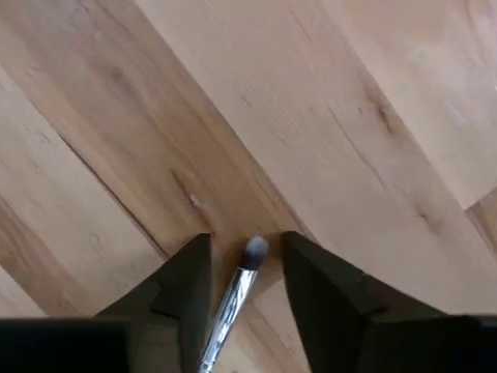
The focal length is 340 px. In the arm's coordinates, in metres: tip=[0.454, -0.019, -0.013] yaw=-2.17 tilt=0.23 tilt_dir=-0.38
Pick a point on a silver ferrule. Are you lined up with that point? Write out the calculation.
Silver ferrule: pixel (237, 293)
Where the gripper would land: (252, 243)
Error right in the picture ≈ -0.005 m
Error up in the picture ≈ -0.014 m
Picture right, in the arm's axes = (cos(yaw), sin(yaw)) = (cos(-2.17), sin(-2.17)) = (-0.564, -0.826)
Picture up, in the arm's axes = (-sin(yaw), cos(yaw)) = (0.826, -0.564)
Move = error right · picture right + error up · picture up = -0.005 · (-0.564, -0.826) + (-0.014) · (0.826, -0.564) = (-0.009, 0.012) m
Target = tip + move = (0.454, -0.019) + (-0.009, 0.012) = (0.445, -0.007) m
Distance to move = √((-0.009)² + 0.012²) = 0.015 m
Lined up (within 0.02 m)? 0.015 < 0.02, so yes
